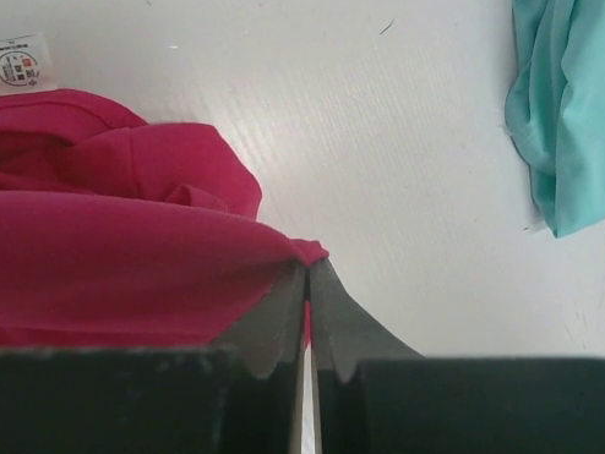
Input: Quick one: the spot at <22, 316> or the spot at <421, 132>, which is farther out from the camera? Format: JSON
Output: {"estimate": "spot at <421, 132>"}
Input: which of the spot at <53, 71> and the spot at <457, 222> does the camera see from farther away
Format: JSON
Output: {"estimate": "spot at <457, 222>"}
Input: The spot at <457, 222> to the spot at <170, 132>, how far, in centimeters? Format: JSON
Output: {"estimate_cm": 19.4}
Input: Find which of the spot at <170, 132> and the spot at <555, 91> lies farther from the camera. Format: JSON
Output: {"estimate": "spot at <555, 91>"}
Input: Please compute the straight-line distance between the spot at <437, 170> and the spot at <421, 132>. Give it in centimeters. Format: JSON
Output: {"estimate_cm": 2.7}
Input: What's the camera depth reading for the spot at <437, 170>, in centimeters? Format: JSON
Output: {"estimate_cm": 30.4}
